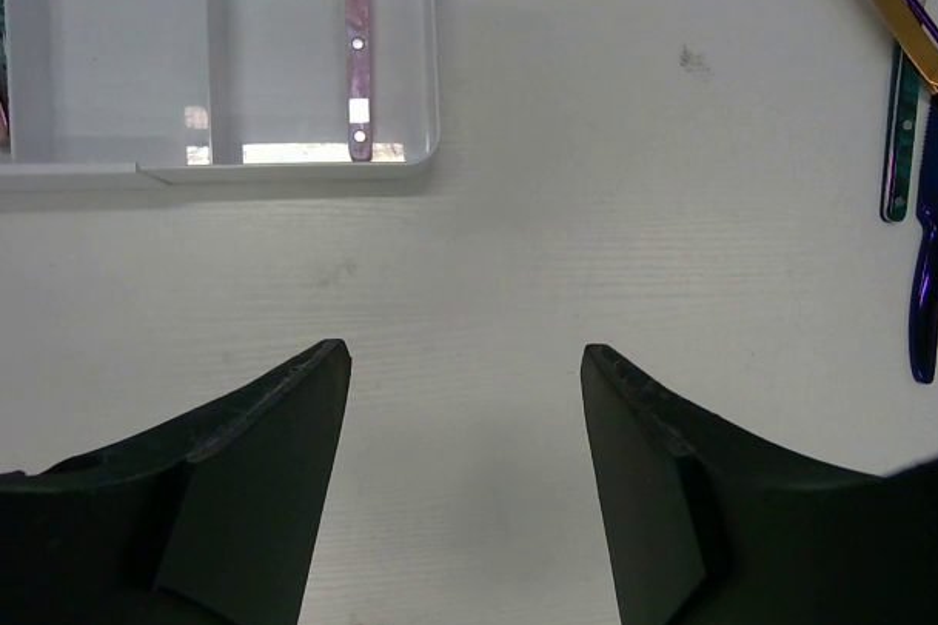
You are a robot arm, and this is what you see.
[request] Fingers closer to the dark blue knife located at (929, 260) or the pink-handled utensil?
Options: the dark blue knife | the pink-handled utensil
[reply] the pink-handled utensil
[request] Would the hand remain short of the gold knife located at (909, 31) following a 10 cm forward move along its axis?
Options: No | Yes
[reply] Yes
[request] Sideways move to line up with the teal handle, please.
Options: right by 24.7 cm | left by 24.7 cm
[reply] right by 24.7 cm
